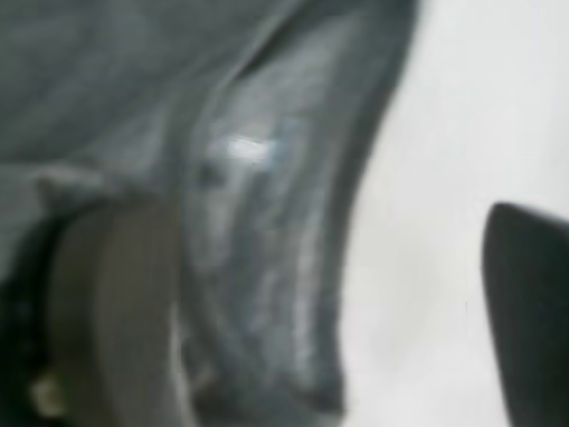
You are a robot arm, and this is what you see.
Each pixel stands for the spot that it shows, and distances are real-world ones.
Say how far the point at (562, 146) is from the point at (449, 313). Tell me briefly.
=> Close to 6.5 cm.
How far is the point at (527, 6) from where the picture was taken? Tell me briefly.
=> Somewhere near 20.6 cm.
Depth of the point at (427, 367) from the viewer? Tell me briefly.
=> Depth: 20.0 cm.
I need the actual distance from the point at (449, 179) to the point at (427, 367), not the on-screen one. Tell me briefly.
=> Roughly 6.4 cm in a straight line.
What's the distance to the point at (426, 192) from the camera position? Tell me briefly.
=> 20.9 cm from the camera.
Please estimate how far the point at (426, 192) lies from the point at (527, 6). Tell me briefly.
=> My estimate is 7.0 cm.
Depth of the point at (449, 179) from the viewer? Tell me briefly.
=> Its depth is about 20.7 cm.
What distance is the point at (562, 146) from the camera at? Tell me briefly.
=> 19.6 cm from the camera.
